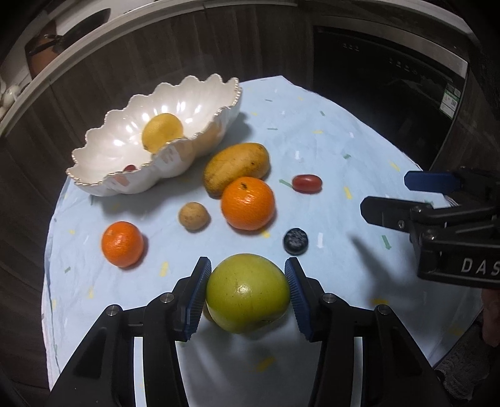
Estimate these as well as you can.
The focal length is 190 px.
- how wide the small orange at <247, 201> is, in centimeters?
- That'd be about 4.4 centimeters.
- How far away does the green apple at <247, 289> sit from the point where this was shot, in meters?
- The depth is 0.088 meters.
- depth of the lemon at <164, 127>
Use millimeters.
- Maybe 211 millimeters.
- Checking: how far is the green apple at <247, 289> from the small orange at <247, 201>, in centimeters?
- Around 7.6 centimeters, point to point.
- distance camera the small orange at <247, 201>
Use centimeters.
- It's 14.9 centimeters away.
